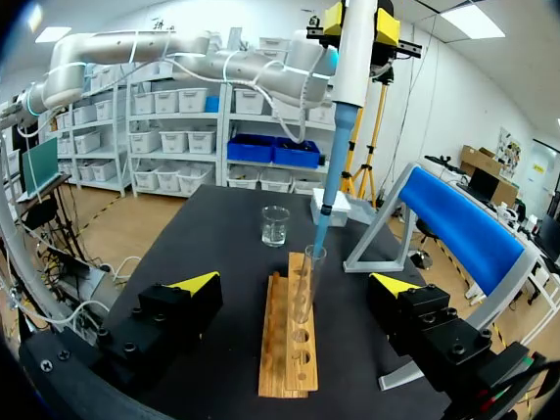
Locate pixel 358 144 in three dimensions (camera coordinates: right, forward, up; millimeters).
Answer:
(919, 2219, 772)

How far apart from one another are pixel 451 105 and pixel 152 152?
12.830ft

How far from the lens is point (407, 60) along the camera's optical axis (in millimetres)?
1674

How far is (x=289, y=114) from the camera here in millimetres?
1622

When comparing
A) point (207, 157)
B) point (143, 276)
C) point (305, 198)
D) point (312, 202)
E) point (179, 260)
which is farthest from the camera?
point (207, 157)

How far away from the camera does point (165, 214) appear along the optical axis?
1.87 meters

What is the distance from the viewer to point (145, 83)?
179.4 cm

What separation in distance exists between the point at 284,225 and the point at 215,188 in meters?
0.40

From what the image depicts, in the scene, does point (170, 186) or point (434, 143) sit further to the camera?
point (434, 143)

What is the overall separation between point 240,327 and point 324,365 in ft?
0.50

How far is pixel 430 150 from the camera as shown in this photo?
87.43 inches

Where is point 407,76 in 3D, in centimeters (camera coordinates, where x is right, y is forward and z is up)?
(154.1, 178.4, 164.1)

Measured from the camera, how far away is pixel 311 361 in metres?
0.19

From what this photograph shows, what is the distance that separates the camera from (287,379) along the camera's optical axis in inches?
6.67

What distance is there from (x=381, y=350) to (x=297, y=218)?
0.45m

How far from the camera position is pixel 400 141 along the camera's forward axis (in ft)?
7.22

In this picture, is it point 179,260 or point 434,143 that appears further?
point 434,143

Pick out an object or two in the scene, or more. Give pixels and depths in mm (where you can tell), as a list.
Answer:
- pipette [352, 54]: 103 mm
- clear test tube [306, 279]
- rack [292, 338]: 220 mm
